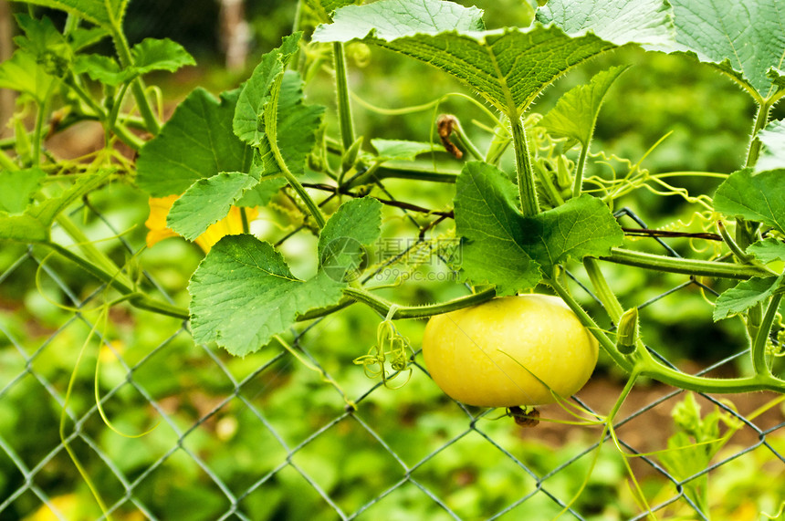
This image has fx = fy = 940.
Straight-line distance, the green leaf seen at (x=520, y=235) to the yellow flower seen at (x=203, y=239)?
14.5 inches
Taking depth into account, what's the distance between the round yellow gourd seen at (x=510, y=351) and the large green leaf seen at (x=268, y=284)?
8.5 inches
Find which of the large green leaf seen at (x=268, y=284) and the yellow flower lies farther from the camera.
The yellow flower
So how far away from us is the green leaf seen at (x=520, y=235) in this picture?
31.2 inches
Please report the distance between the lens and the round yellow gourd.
32.0 inches
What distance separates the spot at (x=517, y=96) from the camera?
28.4 inches
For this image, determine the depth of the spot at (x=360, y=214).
30.4 inches
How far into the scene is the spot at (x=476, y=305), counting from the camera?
33.5 inches
